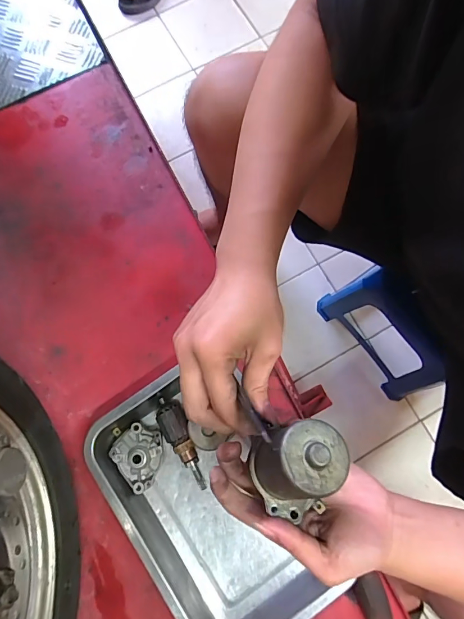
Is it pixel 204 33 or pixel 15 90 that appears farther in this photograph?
pixel 204 33

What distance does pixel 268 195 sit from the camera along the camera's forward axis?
12.39 inches

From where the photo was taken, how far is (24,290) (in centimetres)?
55.2

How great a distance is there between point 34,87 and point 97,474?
57.3 centimetres

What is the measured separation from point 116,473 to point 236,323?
308 millimetres

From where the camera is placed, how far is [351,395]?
2.762 feet

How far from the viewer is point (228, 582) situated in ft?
1.56

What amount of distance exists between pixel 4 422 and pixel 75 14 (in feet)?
2.02

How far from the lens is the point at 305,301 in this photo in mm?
884

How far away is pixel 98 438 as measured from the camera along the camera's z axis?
489 mm

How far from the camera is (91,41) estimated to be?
611 mm

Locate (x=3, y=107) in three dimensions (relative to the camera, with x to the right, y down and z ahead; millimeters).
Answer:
(-351, -310, 604)

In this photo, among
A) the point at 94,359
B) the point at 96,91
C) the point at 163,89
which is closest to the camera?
the point at 94,359

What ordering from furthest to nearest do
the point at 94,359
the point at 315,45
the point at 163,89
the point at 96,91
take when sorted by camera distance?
the point at 163,89
the point at 96,91
the point at 94,359
the point at 315,45

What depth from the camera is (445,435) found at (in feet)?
1.53

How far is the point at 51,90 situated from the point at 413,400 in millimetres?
879

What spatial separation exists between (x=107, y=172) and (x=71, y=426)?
36.5cm

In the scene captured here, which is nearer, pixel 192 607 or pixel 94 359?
pixel 192 607

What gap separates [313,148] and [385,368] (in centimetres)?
58.9

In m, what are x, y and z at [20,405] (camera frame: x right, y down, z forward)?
(-0.227, 0.103, 0.422)

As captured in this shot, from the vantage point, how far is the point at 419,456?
0.82 m

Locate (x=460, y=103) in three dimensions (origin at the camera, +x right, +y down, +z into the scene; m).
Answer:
(0.146, -0.132, 0.251)
